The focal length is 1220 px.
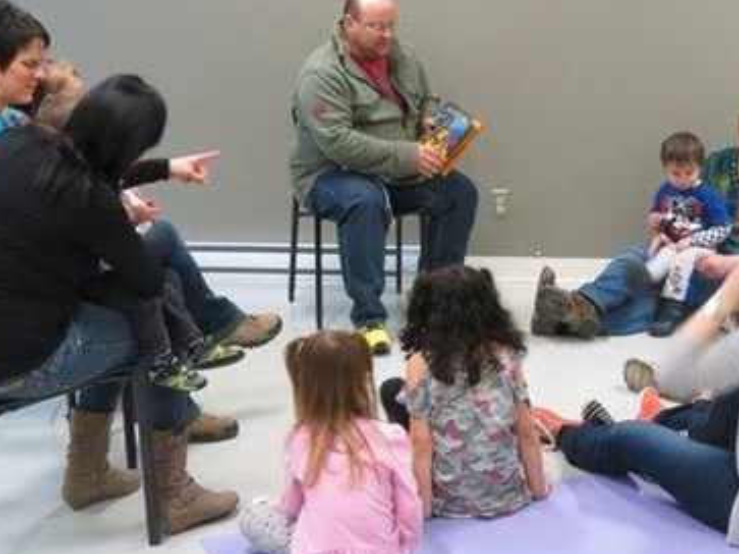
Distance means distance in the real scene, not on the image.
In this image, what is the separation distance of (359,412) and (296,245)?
2531mm

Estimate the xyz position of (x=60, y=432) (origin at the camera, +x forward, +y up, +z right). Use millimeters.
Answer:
(3445, -431, -856)

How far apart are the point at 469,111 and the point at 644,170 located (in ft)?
2.50

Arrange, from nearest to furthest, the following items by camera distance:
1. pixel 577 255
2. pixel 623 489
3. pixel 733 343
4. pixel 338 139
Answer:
pixel 733 343, pixel 623 489, pixel 338 139, pixel 577 255

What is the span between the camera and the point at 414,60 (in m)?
4.50

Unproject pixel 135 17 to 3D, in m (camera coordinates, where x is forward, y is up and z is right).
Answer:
(5.05, 1.07, -0.96)

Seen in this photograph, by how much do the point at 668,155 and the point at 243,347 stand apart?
171cm

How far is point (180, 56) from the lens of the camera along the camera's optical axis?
16.6ft

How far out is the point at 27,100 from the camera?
3.10m

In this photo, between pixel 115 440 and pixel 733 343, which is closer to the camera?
pixel 733 343

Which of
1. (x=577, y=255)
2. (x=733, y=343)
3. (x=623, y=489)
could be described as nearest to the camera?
(x=733, y=343)

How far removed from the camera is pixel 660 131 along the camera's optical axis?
491 cm

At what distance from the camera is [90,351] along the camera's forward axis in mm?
2603

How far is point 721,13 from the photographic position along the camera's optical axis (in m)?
4.77

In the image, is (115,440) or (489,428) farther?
(115,440)

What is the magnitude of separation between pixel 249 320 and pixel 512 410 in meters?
1.30

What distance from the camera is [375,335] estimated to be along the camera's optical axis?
163 inches

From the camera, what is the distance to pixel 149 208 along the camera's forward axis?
10.9 ft

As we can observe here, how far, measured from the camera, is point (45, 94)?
3268 mm

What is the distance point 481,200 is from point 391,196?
31.0 inches

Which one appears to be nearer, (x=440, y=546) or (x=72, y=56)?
(x=440, y=546)

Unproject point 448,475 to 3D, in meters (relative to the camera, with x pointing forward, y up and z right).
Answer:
(2.73, -0.44, 0.18)

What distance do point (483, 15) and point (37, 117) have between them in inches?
89.2
